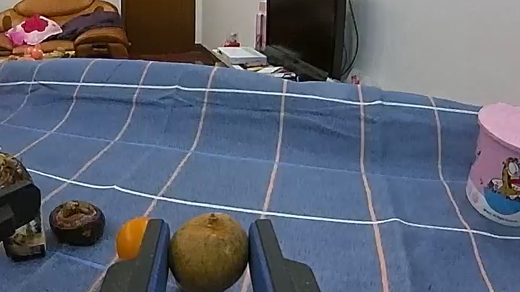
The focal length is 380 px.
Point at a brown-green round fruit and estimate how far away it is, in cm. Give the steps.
Pixel: (208, 255)
Opposite edges: (190, 219), (228, 288)
Size in the image = √((228 − 190)² + (288 − 219)²) = 79 px
Actual size ≈ 2.4 cm
Distance = focal length × actual size ÷ size in the image = 380 × 2.4 ÷ 79 = 11.5 cm
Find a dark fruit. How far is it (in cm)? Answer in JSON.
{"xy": [76, 221], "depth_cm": 25.4}
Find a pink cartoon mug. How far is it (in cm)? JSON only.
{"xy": [517, 172], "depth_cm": 24.1}
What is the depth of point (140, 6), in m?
4.236
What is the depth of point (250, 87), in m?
0.438
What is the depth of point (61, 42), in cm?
314.6
